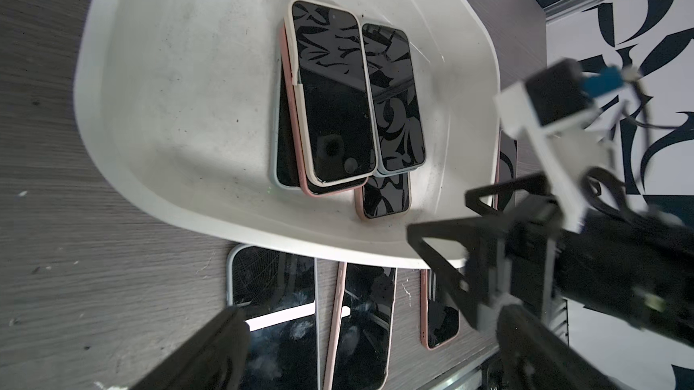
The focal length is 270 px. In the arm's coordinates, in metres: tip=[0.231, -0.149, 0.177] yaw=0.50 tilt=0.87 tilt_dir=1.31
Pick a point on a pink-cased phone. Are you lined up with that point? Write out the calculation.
Pink-cased phone: pixel (385, 196)
Going straight down, the gripper lands at: (240, 257)
Gap right in the image ~ 0.147 m
Gap up in the image ~ 0.047 m
Image right, in the arm's axes = (cos(yaw), sin(yaw)) = (cos(0.50), sin(0.50)) = (0.878, 0.479)
Image up, in the arm's axes = (-sin(yaw), cos(yaw)) = (-0.479, 0.878)
Move = gap right * image right + gap up * image up = 0.147 * (0.878, 0.479) + 0.047 * (-0.479, 0.878) = (0.107, 0.112) m
Goal = tip + move = (0.231, -0.149) + (0.107, 0.112) = (0.338, -0.037) m
Length of the move = sqrt(0.107**2 + 0.112**2) = 0.155 m
Lined up (within 0.02 m)? 0.155 >= 0.02, so no
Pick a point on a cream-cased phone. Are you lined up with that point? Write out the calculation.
Cream-cased phone: pixel (329, 91)
Going straight down, the gripper lands at: (240, 257)
Gap right in the image ~ 0.057 m
Gap up in the image ~ 0.132 m
Image right, in the arm's axes = (cos(yaw), sin(yaw)) = (cos(0.50), sin(0.50)) = (0.878, 0.479)
Image up, in the arm's axes = (-sin(yaw), cos(yaw)) = (-0.479, 0.878)
Move = gap right * image right + gap up * image up = 0.057 * (0.878, 0.479) + 0.132 * (-0.479, 0.878) = (-0.013, 0.143) m
Goal = tip + move = (0.231, -0.149) + (-0.013, 0.143) = (0.218, -0.006) m
Length of the move = sqrt((-0.013)**2 + 0.143**2) = 0.144 m
Lined up (within 0.02 m)? 0.144 >= 0.02, so no
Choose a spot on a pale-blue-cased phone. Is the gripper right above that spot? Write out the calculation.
Pale-blue-cased phone: pixel (394, 100)
Going straight down, the gripper lands at: (240, 257)
Gap right in the image ~ 0.137 m
Gap up in the image ~ 0.143 m
Image right, in the arm's axes = (cos(yaw), sin(yaw)) = (cos(0.50), sin(0.50)) = (0.878, 0.479)
Image up, in the arm's axes = (-sin(yaw), cos(yaw)) = (-0.479, 0.878)
Move = gap right * image right + gap up * image up = 0.137 * (0.878, 0.479) + 0.143 * (-0.479, 0.878) = (0.052, 0.191) m
Goal = tip + move = (0.231, -0.149) + (0.052, 0.191) = (0.283, 0.042) m
Length of the move = sqrt(0.052**2 + 0.191**2) = 0.198 m
Lined up (within 0.02 m)? 0.198 >= 0.02, so no
